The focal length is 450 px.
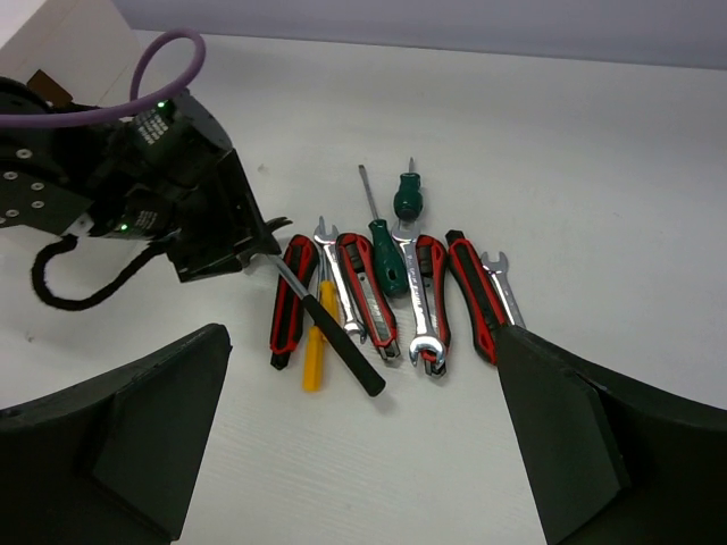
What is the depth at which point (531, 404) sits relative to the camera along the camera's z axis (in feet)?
0.39

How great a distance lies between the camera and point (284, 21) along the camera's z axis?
713 millimetres

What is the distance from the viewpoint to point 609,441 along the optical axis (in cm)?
8.0

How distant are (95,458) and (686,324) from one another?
1.634ft

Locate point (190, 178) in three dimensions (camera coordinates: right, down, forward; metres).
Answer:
(-0.112, -0.061, 0.296)

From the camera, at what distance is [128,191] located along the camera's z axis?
0.29 m

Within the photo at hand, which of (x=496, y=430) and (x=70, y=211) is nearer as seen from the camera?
(x=70, y=211)

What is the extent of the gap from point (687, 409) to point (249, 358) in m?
0.45

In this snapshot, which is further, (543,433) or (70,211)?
(70,211)

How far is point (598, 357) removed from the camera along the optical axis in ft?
1.38

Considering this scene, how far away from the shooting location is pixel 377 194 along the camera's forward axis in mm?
550

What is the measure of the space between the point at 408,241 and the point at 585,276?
18.6 cm

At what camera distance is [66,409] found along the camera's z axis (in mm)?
78

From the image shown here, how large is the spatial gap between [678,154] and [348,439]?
1.590 ft

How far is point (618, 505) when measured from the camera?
0.255ft

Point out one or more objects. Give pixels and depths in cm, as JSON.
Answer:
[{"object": "yellow screwdriver", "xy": [314, 346], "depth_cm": 46.0}]

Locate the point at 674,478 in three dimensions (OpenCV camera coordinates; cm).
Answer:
(4.5, 3.0, 6.3)

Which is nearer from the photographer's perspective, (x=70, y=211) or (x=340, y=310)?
(x=70, y=211)
